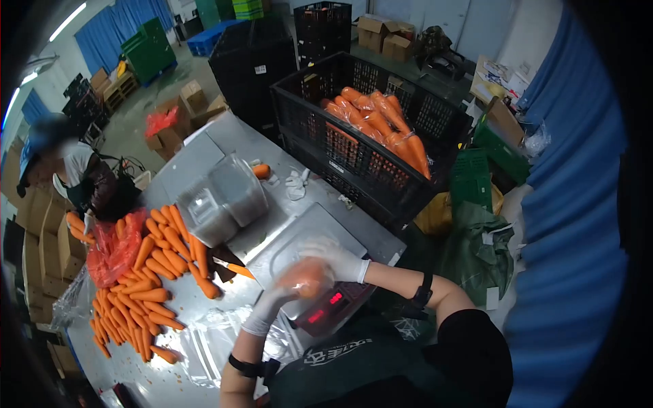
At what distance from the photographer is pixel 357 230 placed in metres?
0.703

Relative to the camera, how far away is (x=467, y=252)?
36.14 inches

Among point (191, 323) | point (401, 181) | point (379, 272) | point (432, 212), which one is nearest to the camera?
point (379, 272)

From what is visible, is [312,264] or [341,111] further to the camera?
[341,111]

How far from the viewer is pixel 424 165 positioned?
642 millimetres

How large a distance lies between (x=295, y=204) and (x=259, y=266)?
0.273 m

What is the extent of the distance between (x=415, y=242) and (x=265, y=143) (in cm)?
133.5

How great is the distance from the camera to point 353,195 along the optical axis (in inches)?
29.62

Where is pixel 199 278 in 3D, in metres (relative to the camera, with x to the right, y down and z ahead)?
(-0.414, 0.276, 0.624)

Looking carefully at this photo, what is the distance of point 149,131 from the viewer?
1.388m

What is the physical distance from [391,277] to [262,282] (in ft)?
1.182

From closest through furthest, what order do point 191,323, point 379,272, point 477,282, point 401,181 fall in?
point 379,272
point 401,181
point 191,323
point 477,282

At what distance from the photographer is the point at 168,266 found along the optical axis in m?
0.644

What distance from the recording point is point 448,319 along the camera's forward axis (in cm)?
26.1

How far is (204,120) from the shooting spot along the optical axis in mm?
1691

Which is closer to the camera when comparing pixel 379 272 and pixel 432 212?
pixel 379 272

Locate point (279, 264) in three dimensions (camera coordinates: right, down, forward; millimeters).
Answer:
(-104, 182, 576)

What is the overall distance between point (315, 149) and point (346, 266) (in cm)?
42.9

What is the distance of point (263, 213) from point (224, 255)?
21.2 cm

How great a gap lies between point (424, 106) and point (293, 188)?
1.944 feet

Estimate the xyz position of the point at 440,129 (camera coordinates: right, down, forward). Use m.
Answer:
(0.482, -0.276, 0.667)

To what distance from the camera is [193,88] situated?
2.106 meters
